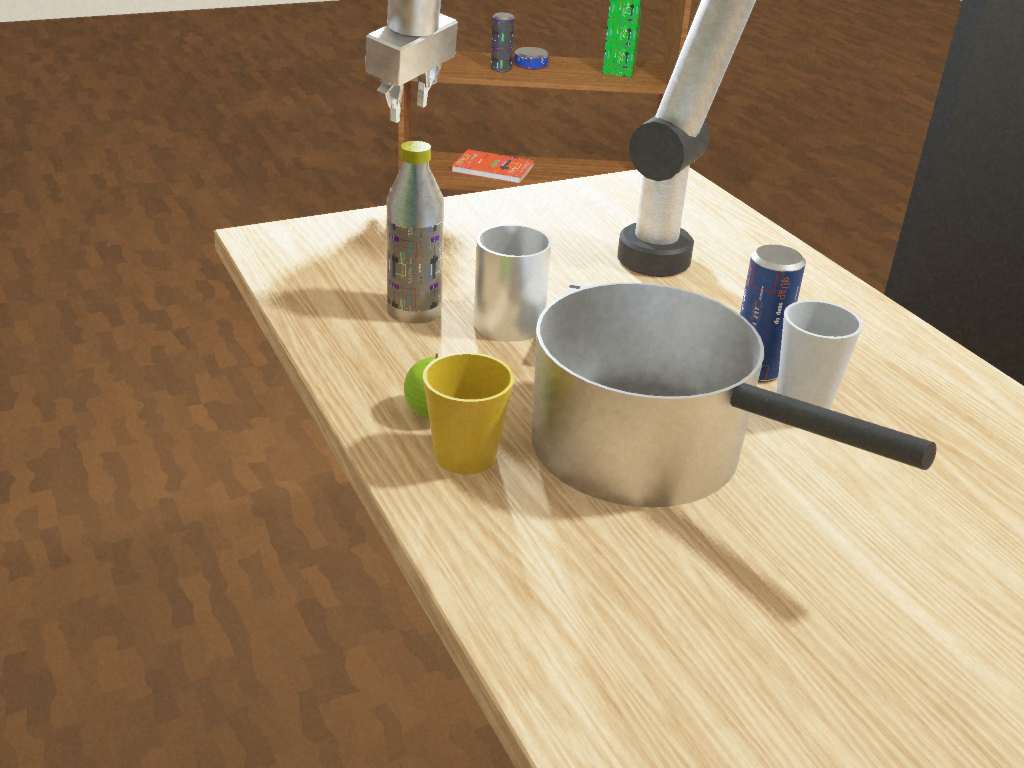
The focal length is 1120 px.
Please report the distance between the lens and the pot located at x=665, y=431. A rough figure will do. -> 0.92 m
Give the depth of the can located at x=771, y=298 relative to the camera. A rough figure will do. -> 1.09 m
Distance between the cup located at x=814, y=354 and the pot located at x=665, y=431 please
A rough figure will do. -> 0.20 m
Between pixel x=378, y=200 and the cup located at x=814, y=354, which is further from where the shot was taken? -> pixel x=378, y=200
